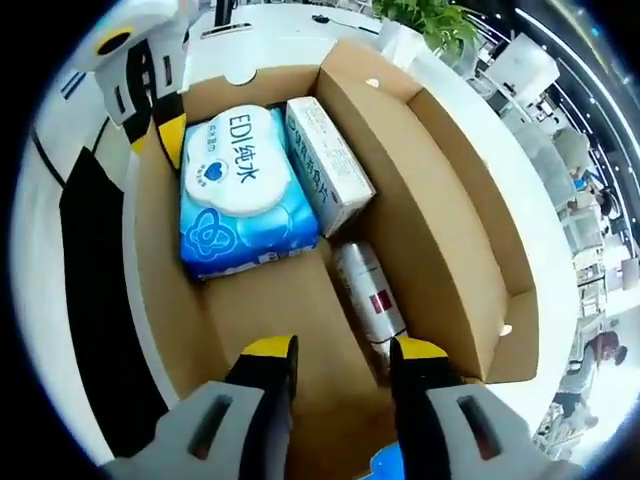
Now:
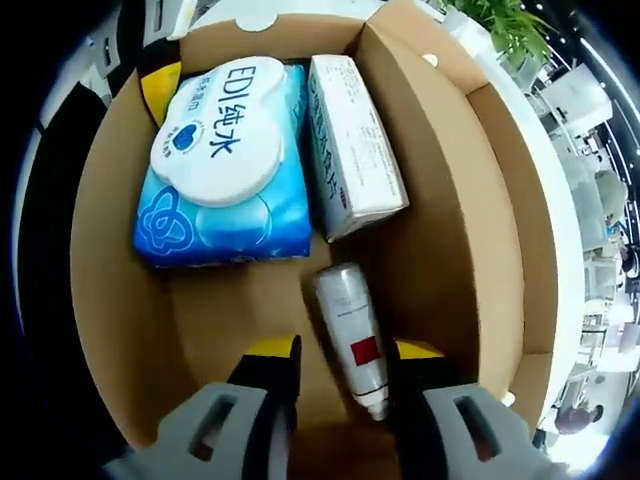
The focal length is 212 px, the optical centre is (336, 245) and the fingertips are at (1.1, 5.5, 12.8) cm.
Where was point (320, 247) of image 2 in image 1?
[321, 239]
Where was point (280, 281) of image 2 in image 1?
[296, 271]
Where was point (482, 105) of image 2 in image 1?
[421, 107]
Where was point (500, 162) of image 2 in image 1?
[443, 150]
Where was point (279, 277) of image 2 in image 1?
[295, 268]
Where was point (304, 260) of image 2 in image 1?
[311, 252]
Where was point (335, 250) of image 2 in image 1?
[332, 243]
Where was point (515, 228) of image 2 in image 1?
[468, 199]
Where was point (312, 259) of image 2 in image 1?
[318, 250]
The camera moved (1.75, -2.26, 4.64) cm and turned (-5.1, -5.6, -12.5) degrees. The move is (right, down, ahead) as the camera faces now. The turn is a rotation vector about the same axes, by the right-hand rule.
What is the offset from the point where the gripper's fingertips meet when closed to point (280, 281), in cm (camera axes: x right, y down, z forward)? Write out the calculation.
Same point in image 1: (296, 271)
Lens distortion: small
Without the rotation = (296, 271) rotated by (5.1, 5.6, 12.5) degrees = (315, 245)
Disparity in y = 245 - 281 = -36 px
Pixels from centre = 245 - 245 = 0 px
Depth = (focal length * move down - pixels from centre * move ahead) / disparity = (212 * (-2.26) - 0 * 4.64) / (-36) = (-479.12 - 0) / (-36) = -479.12 / (-36) = 13.3 cm
Right of the camera ≈ -3.6 cm
Down from the camera ≈ 2.4 cm
From the fingertips = (right, down, depth) - fingertips = (-3.6, 2.4, 13.3) - (1.1, 5.5, 12.8) = (-4.7, -3.1, 0.5) cm
Would closing now pinch that exact spot? no
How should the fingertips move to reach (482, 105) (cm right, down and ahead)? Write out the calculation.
Same point in image 1: (421, 107)
Lens distortion: too large to triangulate
Depth by eye ≈ 15.1 cm
Right of the camera ≈ 16.1 cm
Down from the camera ≈ -15.4 cm
From the fingertips = (right, down, depth) - fingertips = (16.1, -15.4, 15.1) - (1.1, 5.5, 12.8) = (15.0, -20.9, 2.3) cm
Would closing now pinch that exact spot? no
